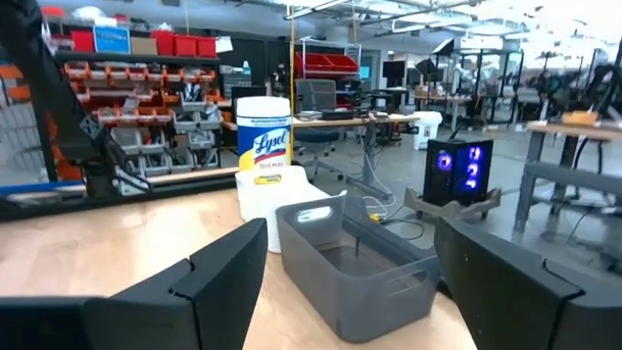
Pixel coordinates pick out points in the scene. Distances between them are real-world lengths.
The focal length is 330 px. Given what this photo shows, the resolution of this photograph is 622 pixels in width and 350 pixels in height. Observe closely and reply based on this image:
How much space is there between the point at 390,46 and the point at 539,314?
19.421ft

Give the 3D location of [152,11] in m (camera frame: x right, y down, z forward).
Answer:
(-2.252, -2.326, 4.652)

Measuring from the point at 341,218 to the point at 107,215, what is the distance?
1.460 feet

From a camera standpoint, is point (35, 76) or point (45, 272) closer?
point (45, 272)

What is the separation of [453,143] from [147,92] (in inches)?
84.43

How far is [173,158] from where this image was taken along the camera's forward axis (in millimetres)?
2301

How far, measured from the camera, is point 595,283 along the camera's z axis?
6.0 centimetres

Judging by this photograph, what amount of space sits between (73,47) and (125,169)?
67.72 inches

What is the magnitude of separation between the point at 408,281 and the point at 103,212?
1.902 ft

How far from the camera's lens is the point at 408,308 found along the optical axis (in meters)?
0.32

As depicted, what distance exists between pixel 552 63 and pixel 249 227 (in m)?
5.85

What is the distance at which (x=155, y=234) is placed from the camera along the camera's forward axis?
1.765 feet

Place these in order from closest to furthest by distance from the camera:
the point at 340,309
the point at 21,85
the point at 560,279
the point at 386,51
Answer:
1. the point at 560,279
2. the point at 340,309
3. the point at 21,85
4. the point at 386,51

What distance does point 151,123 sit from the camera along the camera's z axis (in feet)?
7.11

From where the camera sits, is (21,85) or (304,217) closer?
(304,217)

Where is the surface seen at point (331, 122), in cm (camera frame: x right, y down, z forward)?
(16.6, -41.8, 263.1)

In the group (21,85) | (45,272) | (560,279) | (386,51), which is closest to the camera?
(560,279)

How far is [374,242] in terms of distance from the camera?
0.46m

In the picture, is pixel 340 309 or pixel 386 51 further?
pixel 386 51

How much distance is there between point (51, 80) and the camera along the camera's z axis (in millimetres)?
530

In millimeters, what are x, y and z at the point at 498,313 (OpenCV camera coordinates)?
(43, 32, 73)

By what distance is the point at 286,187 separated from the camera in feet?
1.96

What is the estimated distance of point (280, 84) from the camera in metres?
4.97
